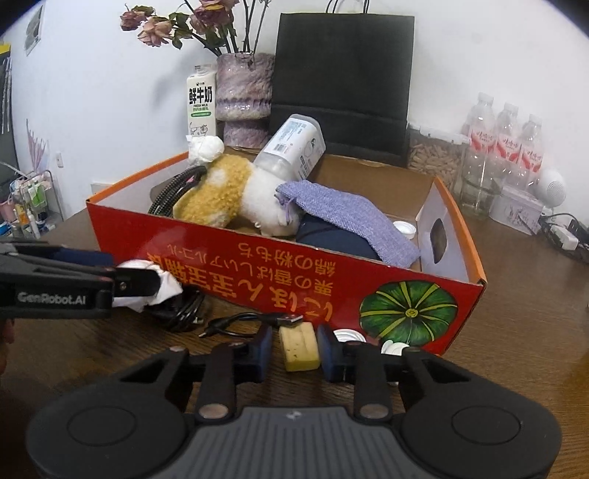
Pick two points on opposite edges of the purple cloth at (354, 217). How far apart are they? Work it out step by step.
True size ≈ 14.7 cm
Endpoints: (293, 181), (419, 256)
Apparent size = √((419 - 293)² + (256 - 181)²) = 147 px
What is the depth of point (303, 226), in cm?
25.3
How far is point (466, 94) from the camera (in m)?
0.393
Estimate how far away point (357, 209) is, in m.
0.248
